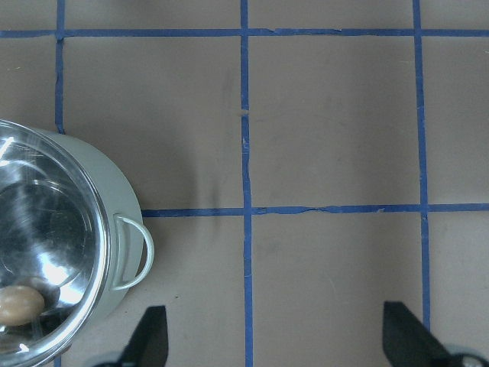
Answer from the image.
Prompt: Sideways distance, fingertips to the pot @ (73,233)? Give it in m.
Response: Estimate: 0.214 m left.

Prompt: What distance along the pointing axis separates the jaws from the pot @ (73,233)? Give it in m.
Response: 0.253 m more.

Prompt: How far apart are the fingertips and the tan egg @ (21,302)? Give it in m.
Response: 0.344 m.

